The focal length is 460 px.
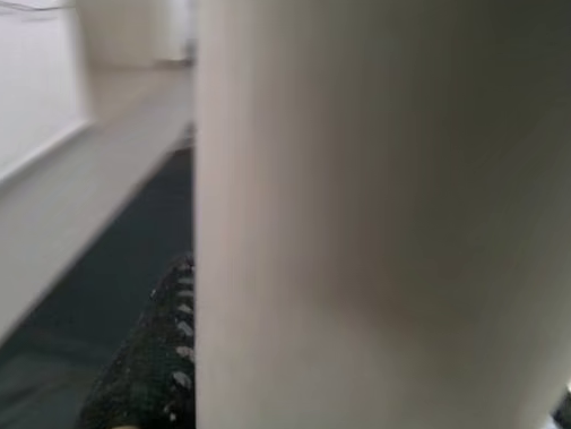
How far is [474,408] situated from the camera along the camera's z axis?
0.058 meters

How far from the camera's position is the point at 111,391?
58 millimetres

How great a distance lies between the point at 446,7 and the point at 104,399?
6.0cm

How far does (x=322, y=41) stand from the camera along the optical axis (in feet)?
0.152

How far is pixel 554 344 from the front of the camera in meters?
0.056

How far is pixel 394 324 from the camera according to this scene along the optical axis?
2.14 inches

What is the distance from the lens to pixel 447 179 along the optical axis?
0.156 ft

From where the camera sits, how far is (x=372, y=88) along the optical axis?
4.6 centimetres

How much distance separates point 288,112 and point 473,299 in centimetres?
2.9

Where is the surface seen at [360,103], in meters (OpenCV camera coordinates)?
(0.008, -0.011, 0.047)

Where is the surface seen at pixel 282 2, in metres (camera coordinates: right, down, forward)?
(0.000, -0.021, 0.047)

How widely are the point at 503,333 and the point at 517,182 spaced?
1.8 centimetres

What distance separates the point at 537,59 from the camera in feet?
0.144

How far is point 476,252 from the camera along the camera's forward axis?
0.164 feet

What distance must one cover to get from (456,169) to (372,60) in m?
0.014

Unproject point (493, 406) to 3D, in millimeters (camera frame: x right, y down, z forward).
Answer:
(26, 24, 58)
